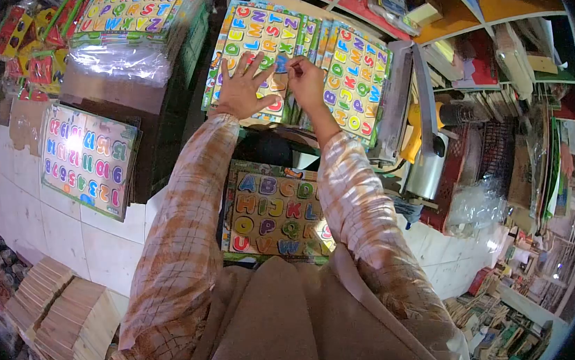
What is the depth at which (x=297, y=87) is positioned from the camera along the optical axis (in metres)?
0.386

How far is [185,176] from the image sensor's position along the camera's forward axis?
25.9 cm

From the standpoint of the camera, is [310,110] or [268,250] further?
[268,250]

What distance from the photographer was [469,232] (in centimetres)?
84.4

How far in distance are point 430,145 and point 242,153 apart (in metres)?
0.431

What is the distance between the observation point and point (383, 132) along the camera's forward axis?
0.518 m

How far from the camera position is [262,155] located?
503 mm

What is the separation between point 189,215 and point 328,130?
26.6 cm

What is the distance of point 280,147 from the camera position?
0.505m

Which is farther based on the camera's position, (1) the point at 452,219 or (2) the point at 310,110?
(1) the point at 452,219

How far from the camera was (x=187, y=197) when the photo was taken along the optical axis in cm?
24.4

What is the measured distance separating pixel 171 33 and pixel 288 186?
1.350ft

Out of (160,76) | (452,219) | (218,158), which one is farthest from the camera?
(452,219)

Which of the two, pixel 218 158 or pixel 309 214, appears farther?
pixel 309 214

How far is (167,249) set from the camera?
0.618 feet

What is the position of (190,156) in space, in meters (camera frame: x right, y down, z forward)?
(-0.144, -0.034, 0.292)

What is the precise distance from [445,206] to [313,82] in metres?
0.852

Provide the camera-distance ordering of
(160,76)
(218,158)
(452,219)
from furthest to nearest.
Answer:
1. (452,219)
2. (160,76)
3. (218,158)

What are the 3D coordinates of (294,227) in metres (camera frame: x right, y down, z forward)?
(0.014, 0.100, 0.441)

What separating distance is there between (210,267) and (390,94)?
57.7 centimetres

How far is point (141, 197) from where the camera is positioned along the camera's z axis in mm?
451

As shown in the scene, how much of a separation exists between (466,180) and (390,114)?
623mm

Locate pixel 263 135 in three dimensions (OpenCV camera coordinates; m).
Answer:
(-0.056, -0.106, 0.500)
